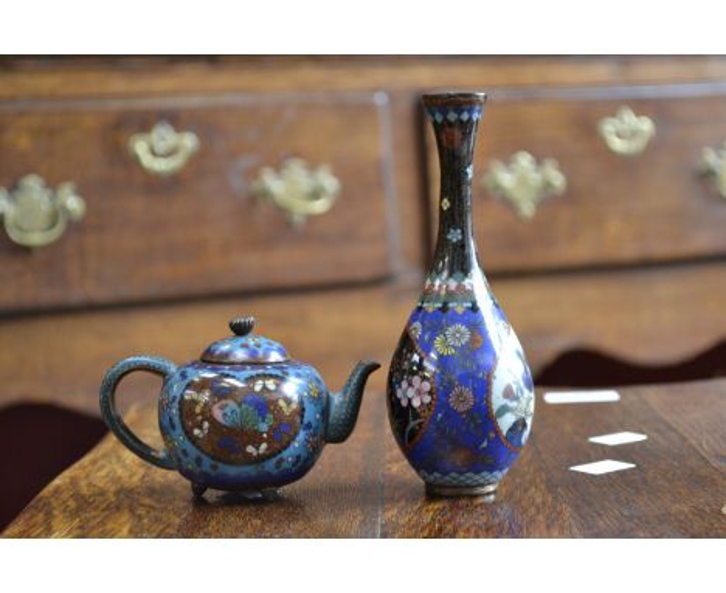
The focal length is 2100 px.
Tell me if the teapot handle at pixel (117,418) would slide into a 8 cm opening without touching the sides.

Yes.

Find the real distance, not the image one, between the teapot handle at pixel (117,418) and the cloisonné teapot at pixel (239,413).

Around 7.3 cm.

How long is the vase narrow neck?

Around 8.1 cm.

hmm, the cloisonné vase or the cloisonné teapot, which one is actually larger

The cloisonné vase.

